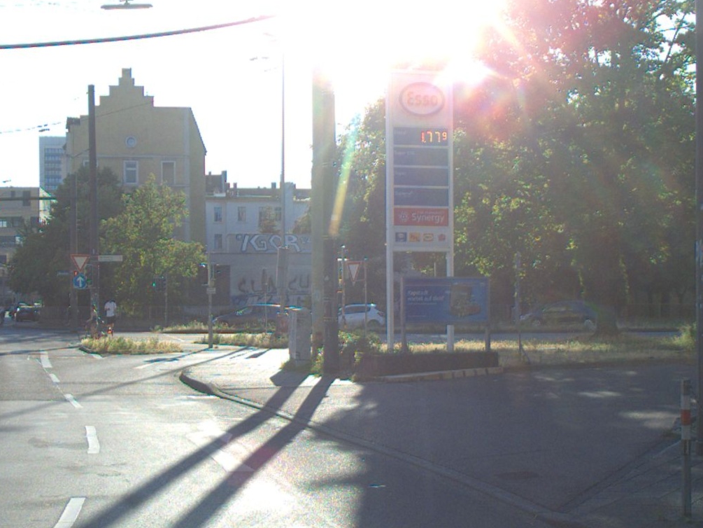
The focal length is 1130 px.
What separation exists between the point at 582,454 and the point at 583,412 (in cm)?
330

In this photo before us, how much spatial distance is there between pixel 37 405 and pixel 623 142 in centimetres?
2400

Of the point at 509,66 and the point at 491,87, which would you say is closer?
the point at 491,87

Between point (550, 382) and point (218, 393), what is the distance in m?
6.44

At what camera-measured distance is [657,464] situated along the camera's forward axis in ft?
35.3

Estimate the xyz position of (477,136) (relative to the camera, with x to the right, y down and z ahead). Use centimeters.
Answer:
(369, -354, 3350)

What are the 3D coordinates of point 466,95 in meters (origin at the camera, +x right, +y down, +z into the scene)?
(3.34, -4.67, 33.26)

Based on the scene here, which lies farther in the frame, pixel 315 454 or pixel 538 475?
pixel 315 454

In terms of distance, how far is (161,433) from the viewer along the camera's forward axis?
1460 cm

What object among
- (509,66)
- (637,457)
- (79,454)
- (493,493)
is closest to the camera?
(493,493)

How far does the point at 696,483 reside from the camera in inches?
374

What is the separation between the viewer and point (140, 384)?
24695 millimetres

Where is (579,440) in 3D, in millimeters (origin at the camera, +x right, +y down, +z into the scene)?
(2550, 1882, 12703)

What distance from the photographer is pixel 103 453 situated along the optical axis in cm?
1258

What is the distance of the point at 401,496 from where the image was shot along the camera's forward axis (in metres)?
9.79

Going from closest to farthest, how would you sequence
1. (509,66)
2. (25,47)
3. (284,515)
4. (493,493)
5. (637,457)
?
(284,515) < (493,493) < (637,457) < (25,47) < (509,66)

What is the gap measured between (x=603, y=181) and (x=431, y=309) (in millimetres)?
14271

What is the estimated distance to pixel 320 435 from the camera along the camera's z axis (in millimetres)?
15236

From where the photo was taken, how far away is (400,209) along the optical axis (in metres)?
29.7

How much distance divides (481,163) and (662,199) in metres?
6.12

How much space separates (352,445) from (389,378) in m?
7.26

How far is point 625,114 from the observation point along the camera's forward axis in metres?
35.7
